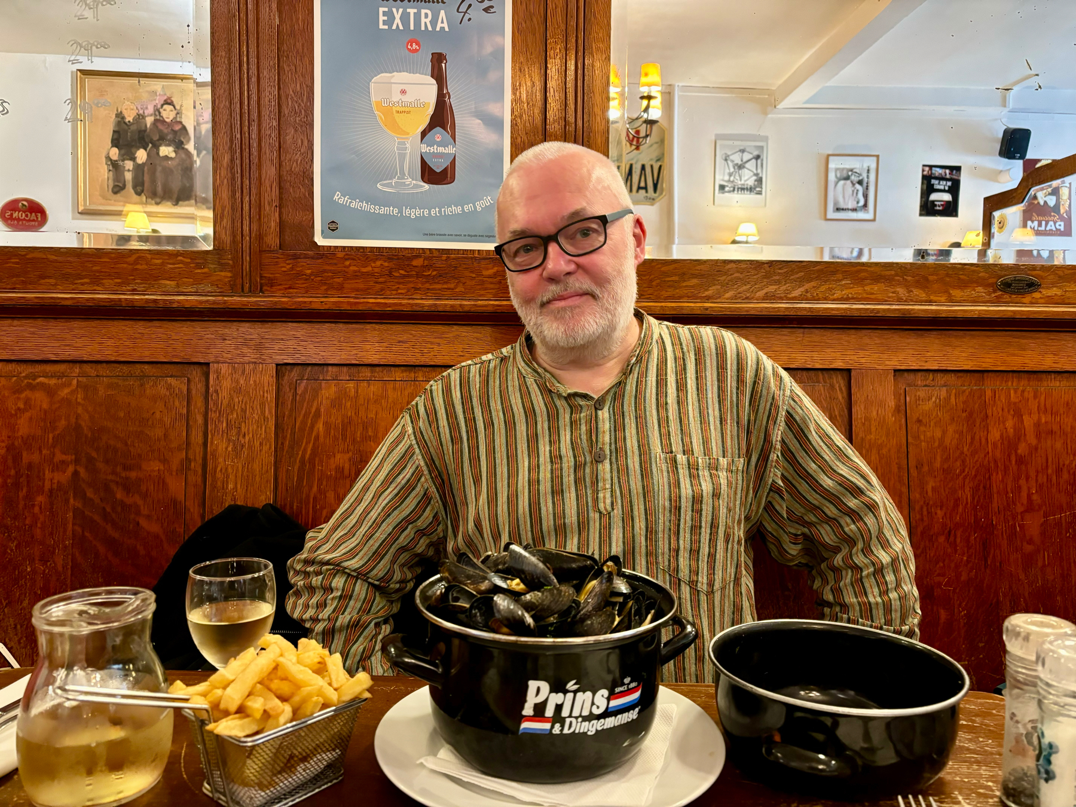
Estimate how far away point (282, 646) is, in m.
0.706
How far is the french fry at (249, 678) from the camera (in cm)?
63.3
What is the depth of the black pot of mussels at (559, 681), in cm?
64.3
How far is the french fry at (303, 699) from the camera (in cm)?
64.3
